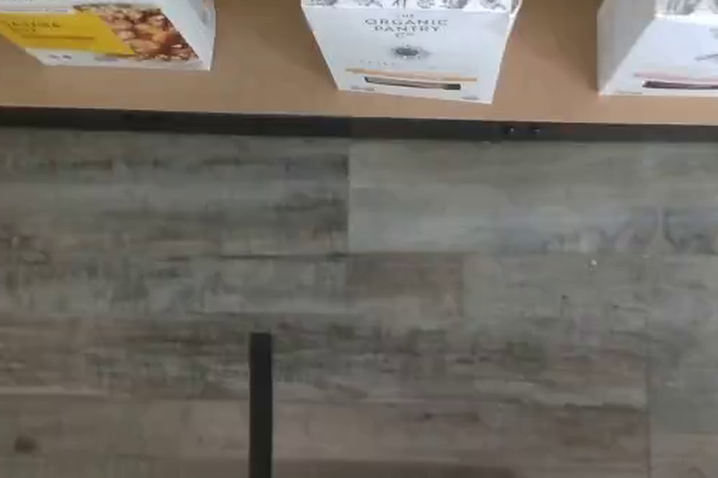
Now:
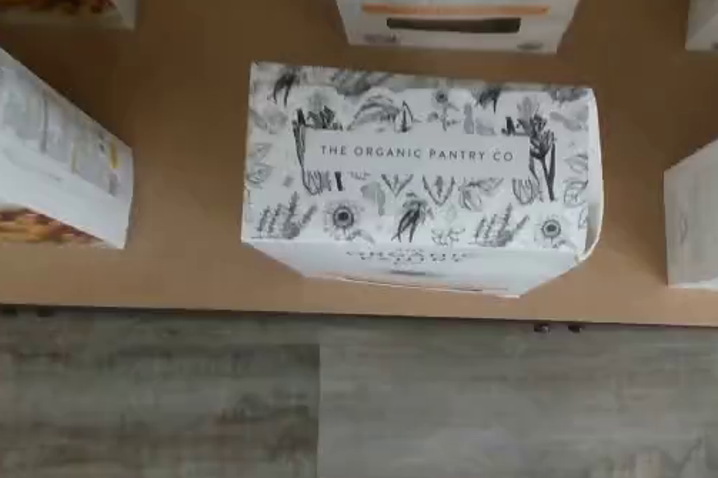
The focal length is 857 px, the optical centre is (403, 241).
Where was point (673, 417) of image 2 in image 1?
[609, 205]
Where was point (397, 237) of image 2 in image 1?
[396, 3]
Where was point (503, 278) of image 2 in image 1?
[471, 62]
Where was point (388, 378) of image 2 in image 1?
[399, 179]
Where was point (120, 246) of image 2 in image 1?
[208, 67]
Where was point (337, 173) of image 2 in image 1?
out of view
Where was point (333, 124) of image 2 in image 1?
out of view
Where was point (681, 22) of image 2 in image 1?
out of view
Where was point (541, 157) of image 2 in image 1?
out of view
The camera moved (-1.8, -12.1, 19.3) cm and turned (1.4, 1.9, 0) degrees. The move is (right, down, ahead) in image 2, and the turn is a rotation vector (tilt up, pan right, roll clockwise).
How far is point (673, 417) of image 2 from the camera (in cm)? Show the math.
Match in image 1: (609, 205)
Lens distortion: small
Without the rotation = (609, 205) rotated by (-1.4, -1.9, 0) degrees = (579, 226)
Shift in y = 226 - 417 = -191 px
Pixels from centre = 226 - 241 = -15 px
Depth = (focal length · move down - pixels from centre · move ahead) / shift = (857 · (-12.1) - (-15) · 19.3) / (-191) = (-10369.7 - (-289.5)) / (-191) = -10080.2 / (-191) = 52.8 cm
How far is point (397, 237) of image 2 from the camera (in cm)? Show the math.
Match in image 1: (396, 3)
Lens distortion: small
Without the rotation = (396, 3) rotated by (-1.4, -1.9, 0) degrees = (368, 25)
Shift in y = 25 - 237 = -212 px
Pixels from centre = 25 - 241 = -216 px
Depth = (focal length · move down - pixels from centre · move ahead) / shift = (857 · (-12.1) - (-216) · 19.3) / (-212) = (-10369.7 - (-4168.8)) / (-212) = -6200.9 / (-212) = 29.2 cm
